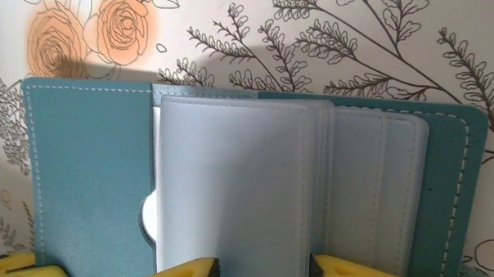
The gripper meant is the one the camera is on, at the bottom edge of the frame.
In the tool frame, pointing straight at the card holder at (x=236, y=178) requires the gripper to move up.
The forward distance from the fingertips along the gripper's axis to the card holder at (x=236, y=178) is 10 mm.
